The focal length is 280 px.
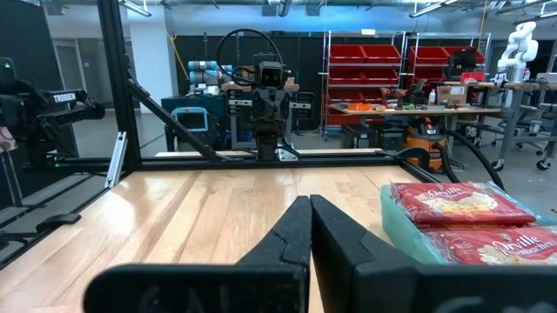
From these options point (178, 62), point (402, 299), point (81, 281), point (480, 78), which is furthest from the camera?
point (178, 62)

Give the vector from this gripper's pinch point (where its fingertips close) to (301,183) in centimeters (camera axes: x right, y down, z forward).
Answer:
(4.1, 3.8, 54.8)

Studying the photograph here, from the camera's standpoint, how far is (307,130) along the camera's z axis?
15.917 ft

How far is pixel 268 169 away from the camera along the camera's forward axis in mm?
749

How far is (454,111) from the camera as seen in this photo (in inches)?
121.40

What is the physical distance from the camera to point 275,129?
2.414ft

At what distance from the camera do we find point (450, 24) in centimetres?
459.5

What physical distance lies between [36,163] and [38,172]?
2.6cm

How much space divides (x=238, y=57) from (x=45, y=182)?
126.35 inches

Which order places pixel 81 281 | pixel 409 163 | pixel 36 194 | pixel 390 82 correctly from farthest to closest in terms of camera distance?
pixel 390 82
pixel 36 194
pixel 409 163
pixel 81 281

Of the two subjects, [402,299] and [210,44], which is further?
[210,44]

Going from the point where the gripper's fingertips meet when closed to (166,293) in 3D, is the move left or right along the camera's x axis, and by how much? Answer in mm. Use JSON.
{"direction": "left", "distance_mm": 25}

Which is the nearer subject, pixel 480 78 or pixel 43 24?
pixel 43 24

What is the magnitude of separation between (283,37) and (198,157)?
14.316ft

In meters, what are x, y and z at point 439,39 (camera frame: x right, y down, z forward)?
(2.574, -1.915, 4.467)

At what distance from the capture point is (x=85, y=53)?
4485 mm

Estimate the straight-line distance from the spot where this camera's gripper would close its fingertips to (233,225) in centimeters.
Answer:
39.2

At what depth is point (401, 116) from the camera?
317.6 cm

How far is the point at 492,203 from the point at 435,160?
298.7 centimetres

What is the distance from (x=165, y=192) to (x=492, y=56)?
5746 mm

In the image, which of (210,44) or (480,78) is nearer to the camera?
(480,78)

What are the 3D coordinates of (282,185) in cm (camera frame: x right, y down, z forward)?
(0.7, 6.2, 64.7)

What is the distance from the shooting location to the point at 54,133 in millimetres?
729

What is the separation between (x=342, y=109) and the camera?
3.105 meters

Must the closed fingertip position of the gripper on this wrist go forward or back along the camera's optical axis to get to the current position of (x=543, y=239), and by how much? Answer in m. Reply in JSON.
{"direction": "forward", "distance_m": 0.200}

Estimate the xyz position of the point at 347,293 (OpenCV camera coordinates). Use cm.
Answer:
(1.5, 3.0, 6.2)

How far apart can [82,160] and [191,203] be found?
44.0 cm
